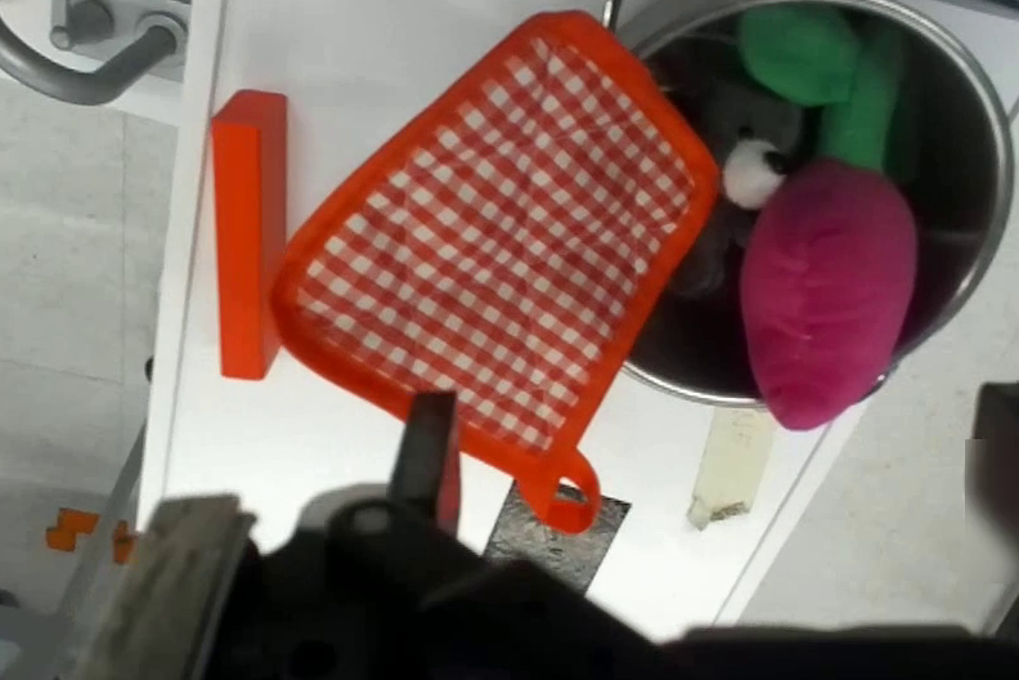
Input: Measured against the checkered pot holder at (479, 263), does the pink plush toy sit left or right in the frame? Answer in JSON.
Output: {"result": "right"}
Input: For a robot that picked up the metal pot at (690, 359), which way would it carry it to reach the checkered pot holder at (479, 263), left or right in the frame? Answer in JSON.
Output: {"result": "left"}
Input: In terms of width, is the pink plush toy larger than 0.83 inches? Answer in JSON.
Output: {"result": true}
